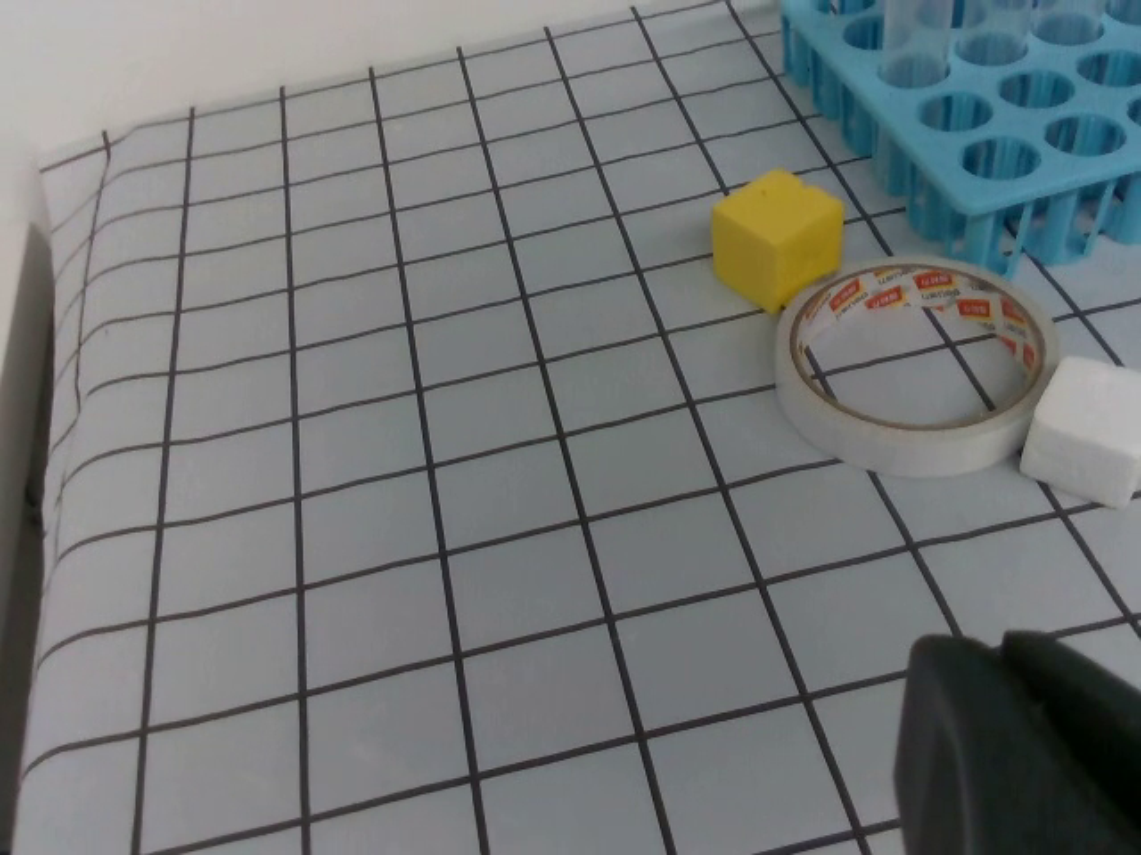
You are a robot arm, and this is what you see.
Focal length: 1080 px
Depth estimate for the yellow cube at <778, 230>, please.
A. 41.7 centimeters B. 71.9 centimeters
A

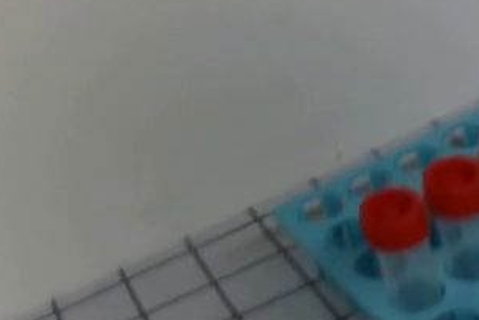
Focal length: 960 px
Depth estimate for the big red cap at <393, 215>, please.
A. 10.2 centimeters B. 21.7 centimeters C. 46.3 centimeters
C

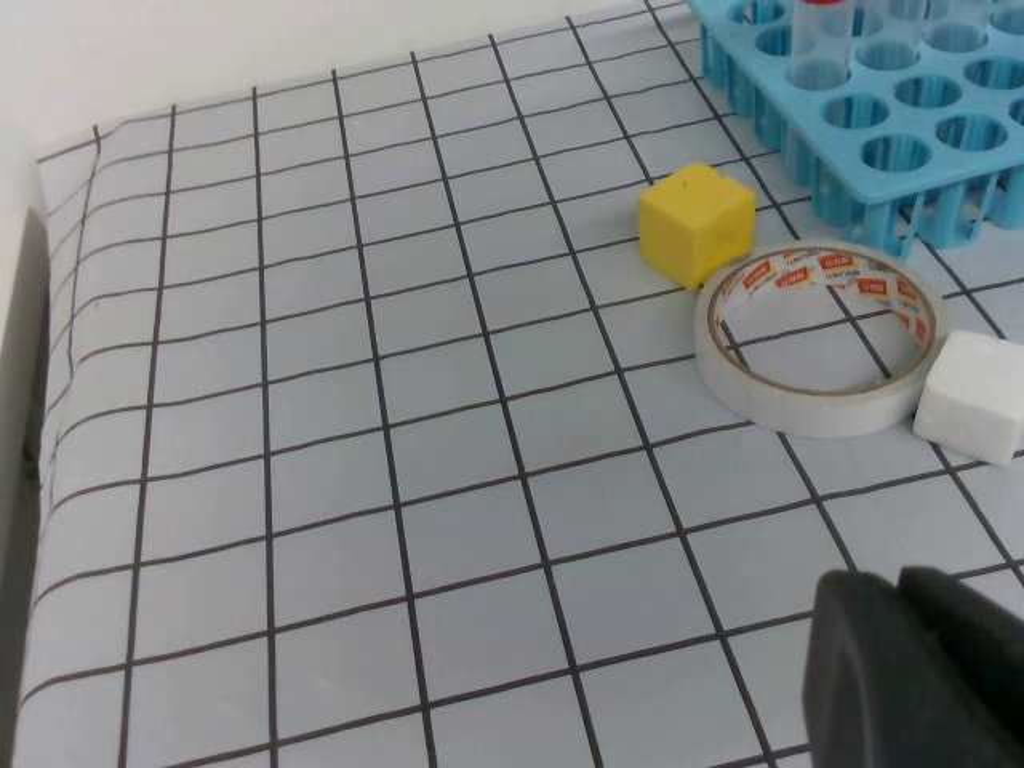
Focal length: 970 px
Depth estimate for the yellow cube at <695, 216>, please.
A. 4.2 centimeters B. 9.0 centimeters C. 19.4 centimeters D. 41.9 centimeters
D

